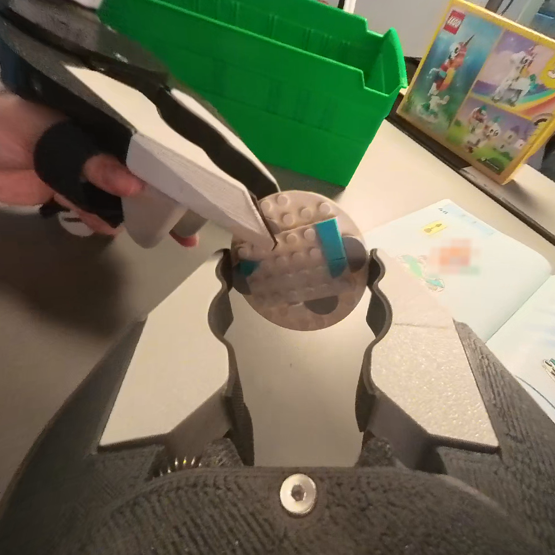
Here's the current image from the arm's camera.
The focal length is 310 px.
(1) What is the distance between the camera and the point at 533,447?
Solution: About 56mm
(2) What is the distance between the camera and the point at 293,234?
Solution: About 127mm
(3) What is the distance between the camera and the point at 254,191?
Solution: About 146mm
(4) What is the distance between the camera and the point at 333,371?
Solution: About 182mm
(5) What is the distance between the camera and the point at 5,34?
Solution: About 118mm
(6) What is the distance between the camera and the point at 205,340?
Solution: About 87mm
